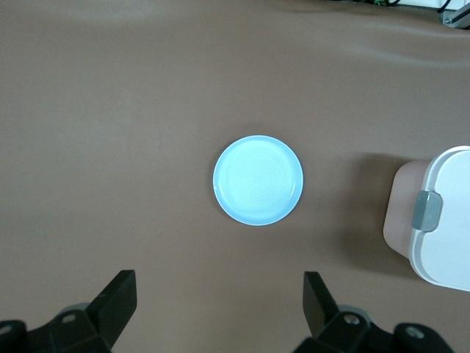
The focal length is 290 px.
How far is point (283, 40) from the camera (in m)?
0.592
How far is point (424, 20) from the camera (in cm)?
60.1
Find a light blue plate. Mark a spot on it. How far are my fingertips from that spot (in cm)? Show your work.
Where the fingertips would meet: pixel (219, 287), depth ≈ 16.4 cm
Light blue plate: pixel (257, 181), depth ≈ 59.9 cm
Ahead = object depth - fingertip depth = 59.9 - 16.4 = 43.5 cm
Right of the fingertips ≈ 5.2 cm
Down from the fingertips ≈ -5.9 cm
Total distance = √(ahead² + right² + down²) = √(43.5² + 5.2² + (-5.9)²) = 44.2 cm
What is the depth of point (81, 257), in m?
0.599
